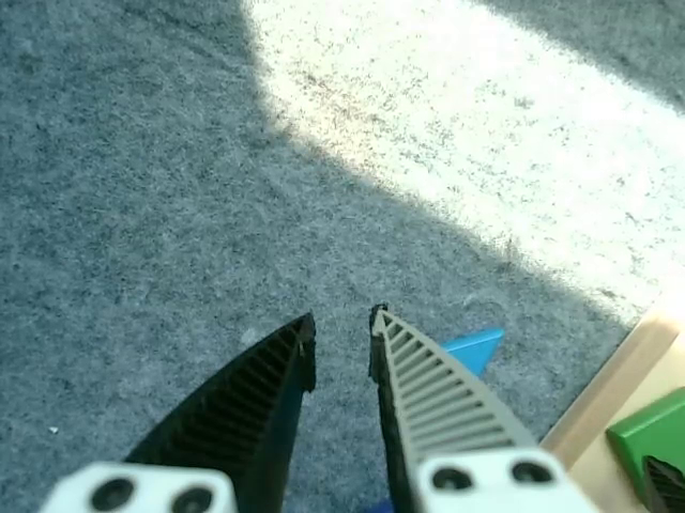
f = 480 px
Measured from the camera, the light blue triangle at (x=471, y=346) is 6.8 in away.
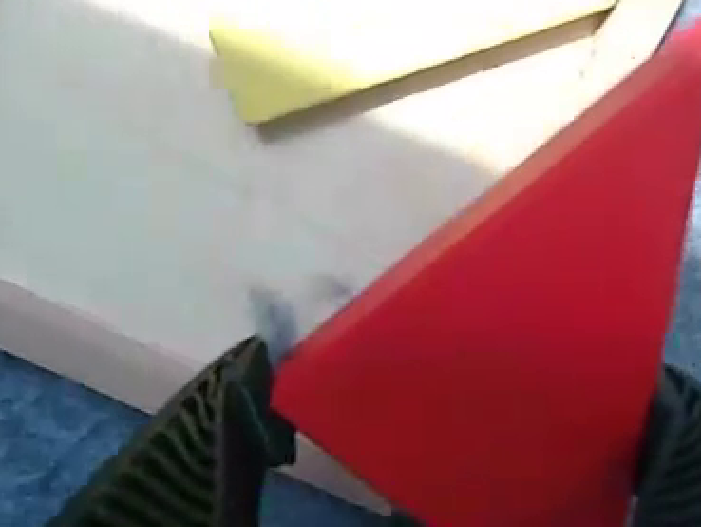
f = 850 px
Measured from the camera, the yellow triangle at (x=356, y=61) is 5.9 in away.
